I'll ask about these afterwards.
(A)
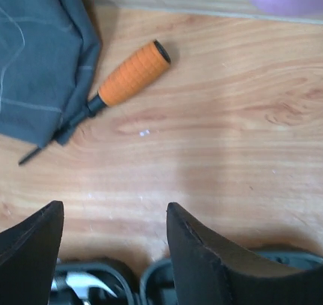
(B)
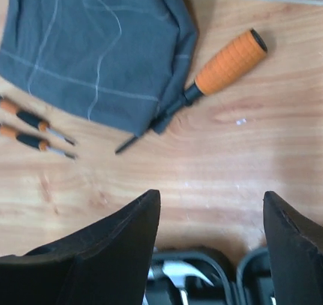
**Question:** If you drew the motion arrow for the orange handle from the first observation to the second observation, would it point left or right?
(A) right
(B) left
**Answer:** (A) right

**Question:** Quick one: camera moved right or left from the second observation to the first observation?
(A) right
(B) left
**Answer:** (A) right

